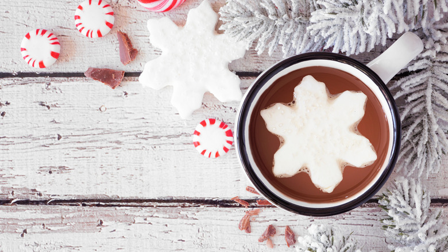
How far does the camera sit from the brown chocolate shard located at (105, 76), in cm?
approximately 34.4 cm
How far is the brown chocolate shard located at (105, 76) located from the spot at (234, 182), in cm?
approximately 10.0 cm
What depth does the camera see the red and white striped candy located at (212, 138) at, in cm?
approximately 34.1 cm
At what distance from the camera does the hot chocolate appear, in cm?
approximately 32.5 cm
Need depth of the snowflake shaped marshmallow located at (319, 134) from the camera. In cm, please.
approximately 31.8 cm
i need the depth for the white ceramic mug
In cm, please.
approximately 30.5 cm
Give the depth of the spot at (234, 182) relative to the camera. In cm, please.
approximately 34.9 cm
